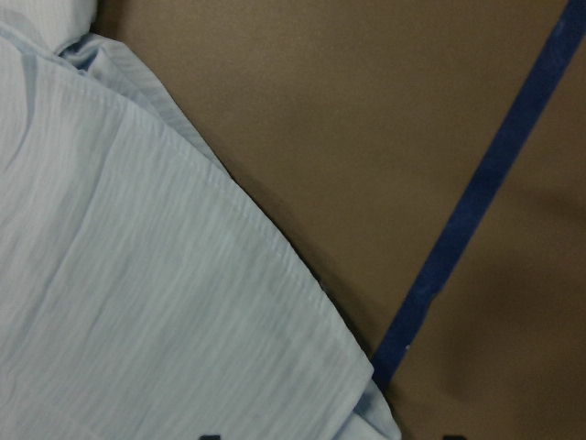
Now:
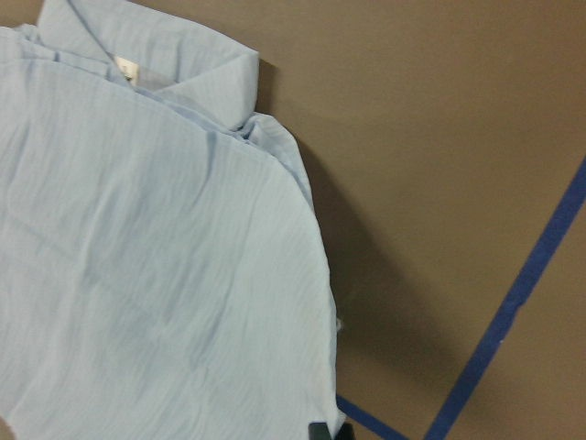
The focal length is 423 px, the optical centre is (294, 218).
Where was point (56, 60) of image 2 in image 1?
out of view
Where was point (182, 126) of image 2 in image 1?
[1, 52]
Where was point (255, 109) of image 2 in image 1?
[93, 29]
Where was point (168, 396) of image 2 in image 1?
out of view
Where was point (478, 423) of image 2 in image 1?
out of view
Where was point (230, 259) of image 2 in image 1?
[52, 236]
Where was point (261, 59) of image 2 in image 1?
out of view
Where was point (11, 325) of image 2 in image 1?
out of view
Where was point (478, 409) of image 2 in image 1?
out of view
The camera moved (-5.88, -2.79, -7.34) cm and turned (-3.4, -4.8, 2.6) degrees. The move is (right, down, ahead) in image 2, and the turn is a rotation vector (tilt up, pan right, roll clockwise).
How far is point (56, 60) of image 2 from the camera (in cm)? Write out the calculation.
In image 1: out of view, so can't triangulate
Depth ≈ 34.3 cm
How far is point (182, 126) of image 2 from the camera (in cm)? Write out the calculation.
In image 1: (1, 52)
Lens distortion: small
Without the rotation = (1, 52) rotated by (3.4, 4.8, -2.6) degrees = (37, 45)
Parallax in x = 37 − 182 = -145 px
Pixels from centre = 37 − 294 = -257 px
Depth = (focal length × move right − pixels from centre × move ahead) ÷ parallax = (423 × (-5.88) − (-257) × (-7.34)) ÷ (-145) = (-2487.24 − 1886.38) ÷ (-145) = -4373.62 ÷ (-145) = 30.2 cm
